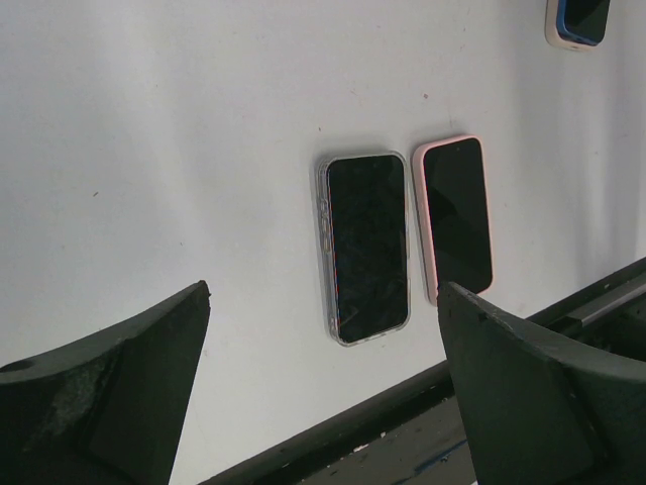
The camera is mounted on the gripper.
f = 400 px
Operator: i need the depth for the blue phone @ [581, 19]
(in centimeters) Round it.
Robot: 39
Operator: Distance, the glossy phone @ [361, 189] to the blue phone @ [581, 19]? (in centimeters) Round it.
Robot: 30
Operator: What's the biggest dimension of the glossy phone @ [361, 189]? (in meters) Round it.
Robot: 0.15
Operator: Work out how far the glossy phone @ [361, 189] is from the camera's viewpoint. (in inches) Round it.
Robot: 12
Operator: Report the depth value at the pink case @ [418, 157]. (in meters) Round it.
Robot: 0.32
